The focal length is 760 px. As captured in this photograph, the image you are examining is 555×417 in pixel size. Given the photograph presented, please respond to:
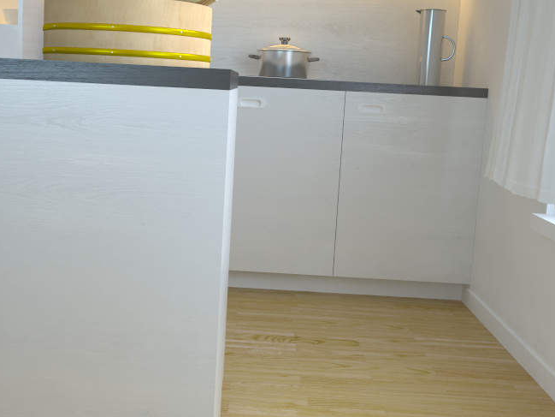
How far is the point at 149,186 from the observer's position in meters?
1.47

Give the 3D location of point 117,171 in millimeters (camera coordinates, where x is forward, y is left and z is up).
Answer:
(1463, 313, 72)

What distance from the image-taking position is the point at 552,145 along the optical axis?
225 cm

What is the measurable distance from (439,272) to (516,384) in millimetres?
889

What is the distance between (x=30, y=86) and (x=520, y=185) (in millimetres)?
1599

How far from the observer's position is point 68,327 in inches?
59.6

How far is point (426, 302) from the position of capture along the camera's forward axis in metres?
3.42

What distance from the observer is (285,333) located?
2868 millimetres

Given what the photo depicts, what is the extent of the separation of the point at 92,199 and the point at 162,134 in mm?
190

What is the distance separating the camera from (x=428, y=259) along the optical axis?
3.36 metres

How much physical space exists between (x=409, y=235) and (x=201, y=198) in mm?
2007

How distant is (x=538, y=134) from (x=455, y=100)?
951 mm

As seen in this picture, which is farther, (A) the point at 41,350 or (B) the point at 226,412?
(B) the point at 226,412

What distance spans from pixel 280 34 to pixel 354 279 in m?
1.27

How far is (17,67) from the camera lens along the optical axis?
1425 mm

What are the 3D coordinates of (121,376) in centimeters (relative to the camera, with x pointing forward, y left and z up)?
(153, 32, -34)

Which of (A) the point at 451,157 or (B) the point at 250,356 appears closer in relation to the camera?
(B) the point at 250,356

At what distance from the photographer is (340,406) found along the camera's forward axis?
2.26 metres

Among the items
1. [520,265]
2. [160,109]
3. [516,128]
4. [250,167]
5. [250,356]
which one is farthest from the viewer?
[250,167]

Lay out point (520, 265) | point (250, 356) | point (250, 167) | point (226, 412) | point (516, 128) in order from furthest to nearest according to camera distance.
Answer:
point (250, 167), point (520, 265), point (250, 356), point (516, 128), point (226, 412)

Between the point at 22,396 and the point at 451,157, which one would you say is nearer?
the point at 22,396

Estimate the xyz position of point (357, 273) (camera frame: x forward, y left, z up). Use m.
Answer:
(3.37, -0.35, -0.28)

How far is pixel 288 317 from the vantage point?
3.07 meters
